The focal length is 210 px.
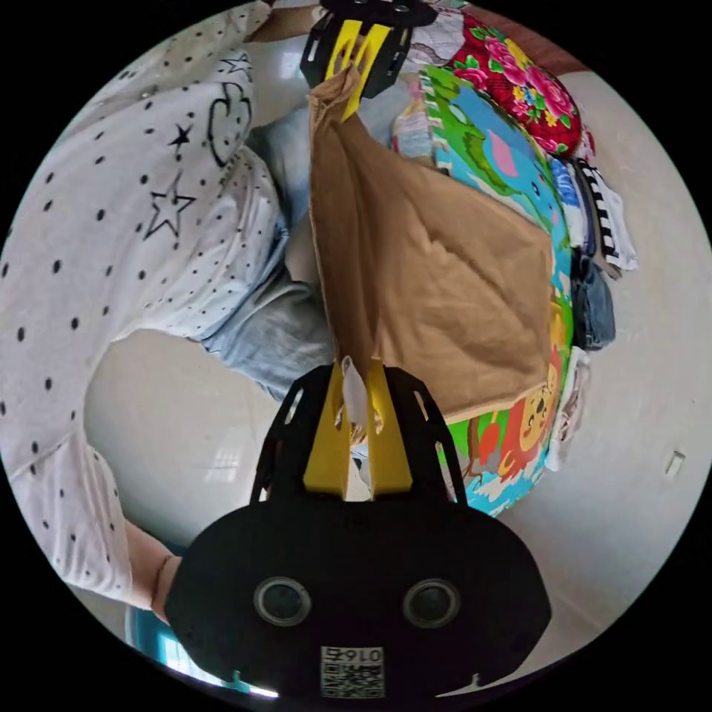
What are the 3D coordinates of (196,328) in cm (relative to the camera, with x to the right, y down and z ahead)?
(-36.8, -7.7, 38.2)

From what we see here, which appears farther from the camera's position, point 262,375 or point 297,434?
point 262,375

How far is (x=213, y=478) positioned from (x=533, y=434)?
6.201 ft

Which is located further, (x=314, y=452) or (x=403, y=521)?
(x=314, y=452)

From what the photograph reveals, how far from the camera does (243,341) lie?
468 mm

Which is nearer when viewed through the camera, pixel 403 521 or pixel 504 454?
pixel 403 521

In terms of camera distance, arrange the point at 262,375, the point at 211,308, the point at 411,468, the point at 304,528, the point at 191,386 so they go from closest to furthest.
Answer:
the point at 304,528 < the point at 411,468 < the point at 211,308 < the point at 262,375 < the point at 191,386

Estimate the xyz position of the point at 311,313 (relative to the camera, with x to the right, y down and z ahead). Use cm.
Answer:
(-12.6, -13.0, 52.6)

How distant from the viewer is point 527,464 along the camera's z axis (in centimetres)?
64.5

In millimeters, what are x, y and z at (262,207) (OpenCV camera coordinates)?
(-197, -315, 326)

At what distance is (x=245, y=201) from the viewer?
0.283 m

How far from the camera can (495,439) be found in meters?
0.498

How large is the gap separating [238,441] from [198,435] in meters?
0.288

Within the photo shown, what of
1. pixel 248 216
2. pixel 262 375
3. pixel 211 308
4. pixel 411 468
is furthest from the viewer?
pixel 262 375

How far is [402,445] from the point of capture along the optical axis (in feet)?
0.233

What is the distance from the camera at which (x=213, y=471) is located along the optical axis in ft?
3.762

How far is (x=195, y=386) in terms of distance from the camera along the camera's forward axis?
1049 mm

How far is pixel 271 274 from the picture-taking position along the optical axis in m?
0.488

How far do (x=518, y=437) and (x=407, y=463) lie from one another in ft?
2.455

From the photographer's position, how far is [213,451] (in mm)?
1145

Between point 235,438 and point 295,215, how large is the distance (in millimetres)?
1322

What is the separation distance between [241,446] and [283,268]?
4.025 feet

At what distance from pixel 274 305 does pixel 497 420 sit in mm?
660
